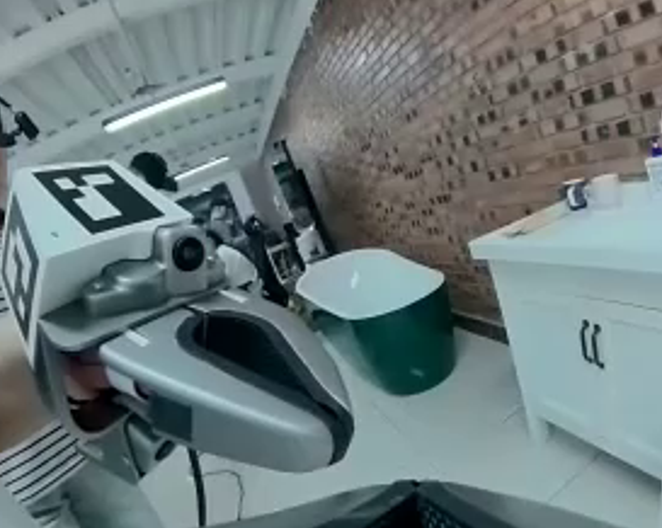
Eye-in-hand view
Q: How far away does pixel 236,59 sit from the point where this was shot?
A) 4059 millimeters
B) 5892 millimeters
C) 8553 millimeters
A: A
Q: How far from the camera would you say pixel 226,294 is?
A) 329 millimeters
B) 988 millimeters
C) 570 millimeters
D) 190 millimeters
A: D
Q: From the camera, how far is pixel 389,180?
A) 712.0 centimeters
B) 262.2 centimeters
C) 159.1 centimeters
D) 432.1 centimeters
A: B
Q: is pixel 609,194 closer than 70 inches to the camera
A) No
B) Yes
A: B
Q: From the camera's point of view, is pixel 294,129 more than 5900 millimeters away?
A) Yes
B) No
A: B
